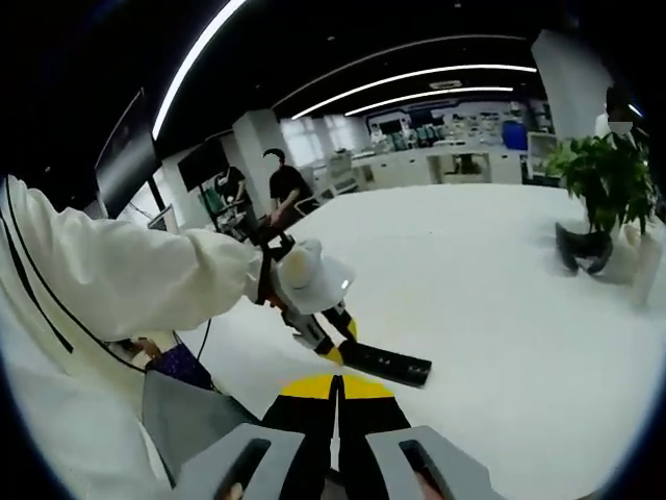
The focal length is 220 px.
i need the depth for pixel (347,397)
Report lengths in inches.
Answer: 3.1
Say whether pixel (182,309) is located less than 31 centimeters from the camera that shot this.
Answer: yes
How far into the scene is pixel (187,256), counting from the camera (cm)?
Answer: 20.3
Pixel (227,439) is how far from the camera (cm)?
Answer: 4.5
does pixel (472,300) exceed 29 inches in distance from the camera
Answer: no
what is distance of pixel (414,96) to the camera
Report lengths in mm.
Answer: 3376
